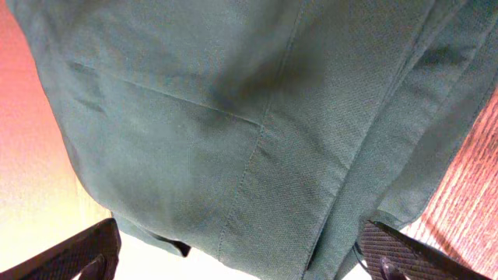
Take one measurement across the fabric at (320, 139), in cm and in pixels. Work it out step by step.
Physical size ~ 23.3 cm
Endpoints: (64, 139), (462, 139)
Size in the image = 462 - 64 = 398 px
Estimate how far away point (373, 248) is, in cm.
8.8
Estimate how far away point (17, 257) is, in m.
0.368
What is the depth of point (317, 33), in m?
0.094
